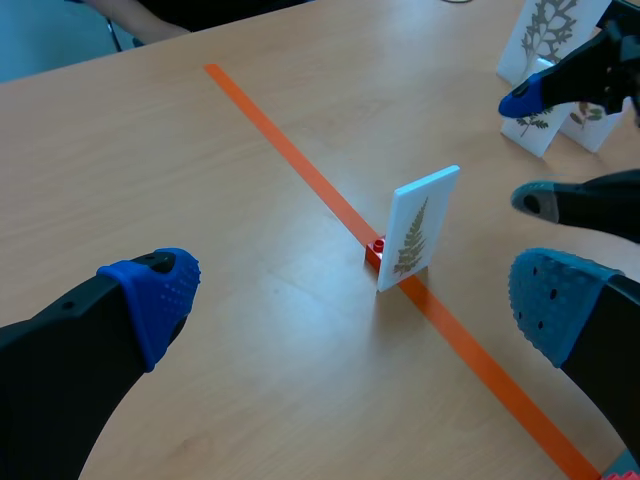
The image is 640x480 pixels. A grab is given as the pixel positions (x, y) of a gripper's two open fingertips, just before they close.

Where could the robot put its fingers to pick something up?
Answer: [[378, 240], [463, 187]]

